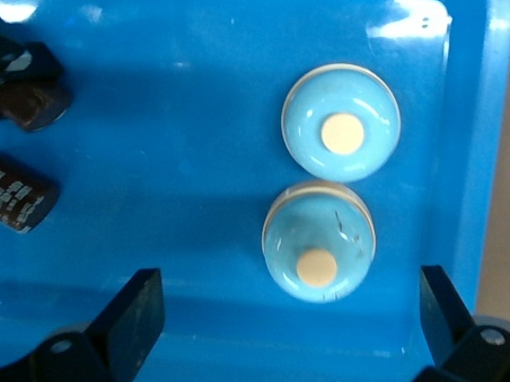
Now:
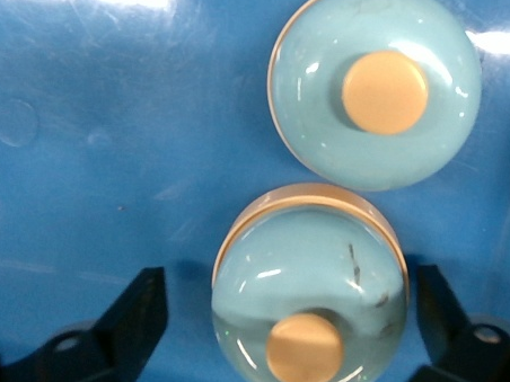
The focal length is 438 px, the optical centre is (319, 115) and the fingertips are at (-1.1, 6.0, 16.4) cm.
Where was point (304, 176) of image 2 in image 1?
[307, 176]
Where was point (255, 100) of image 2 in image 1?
[275, 136]
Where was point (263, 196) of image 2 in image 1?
[285, 190]
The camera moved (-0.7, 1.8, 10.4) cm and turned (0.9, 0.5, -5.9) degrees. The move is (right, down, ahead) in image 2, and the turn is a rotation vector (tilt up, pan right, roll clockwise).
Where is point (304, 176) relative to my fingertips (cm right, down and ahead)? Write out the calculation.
In image 1: (307, 176)
Lens distortion: small
With the camera's turn undone = (307, 176) rotated by (-0.9, -0.5, 5.9) degrees = (297, 181)
Shift in x = 297 - 304 = -7 px, too small to triangulate
Estimated depth ≈ 15.0 cm
Right of the camera = (x - centre x) · depth / focal length = (304 - 319) · 15.0 / 438 = -0.5 cm
Down from the camera = (y - centre y) · depth / focal length = (176 - 115) · 15.0 / 438 = 2.1 cm
From the fingertips = (right, down, depth) - fingertips = (-0.5, 2.1, 15.0) - (-1.1, 6.0, 16.4) = (0.6, -3.9, -1.4) cm
If I closed now, would that point be between the fingertips? no
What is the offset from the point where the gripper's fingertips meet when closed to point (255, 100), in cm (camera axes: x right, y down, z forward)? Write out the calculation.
In image 1: (275, 136)
Lens distortion: small
With the camera's turn undone = (275, 136) rotated by (-0.9, -0.5, 5.9) degrees = (269, 138)
Shift in y = 138 - 100 = 38 px
Pixels from centre = 138 - 115 = 23 px
Depth = (focal length · move down - pixels from centre · move ahead) / shift = (438 · 1.8 - 23 · 10.4) / 38 = (788.4 - 239.2) / 38 = 549.2 / 38 = 14.5 cm
Right of the camera = (x - centre x) · depth / focal length = (255 - 319) · 14.5 / 438 = -2.1 cm
Down from the camera = (y - centre y) · depth / focal length = (100 - 115) · 14.5 / 438 = -0.5 cm
From the fingertips = (right, down, depth) - fingertips = (-2.1, -0.5, 14.5) - (-1.1, 6.0, 16.4) = (-1.0, -6.5, -1.9) cm
If I closed now, would that point be between the fingertips? no
